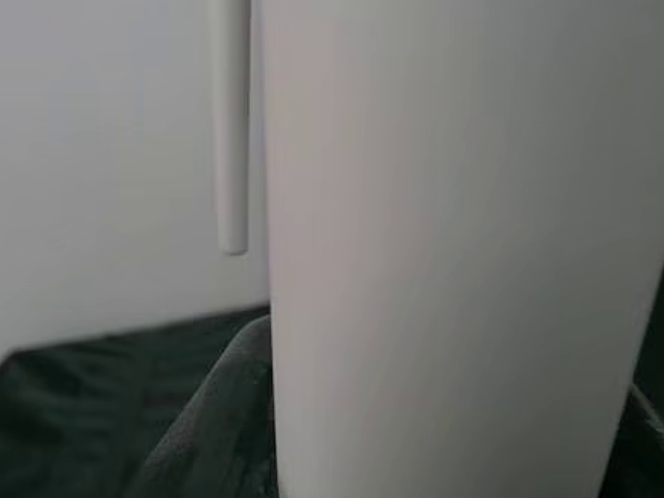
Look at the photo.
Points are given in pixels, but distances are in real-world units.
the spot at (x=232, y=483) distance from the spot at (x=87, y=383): 53 cm
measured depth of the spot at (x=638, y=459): 6 cm
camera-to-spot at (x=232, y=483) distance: 6 cm
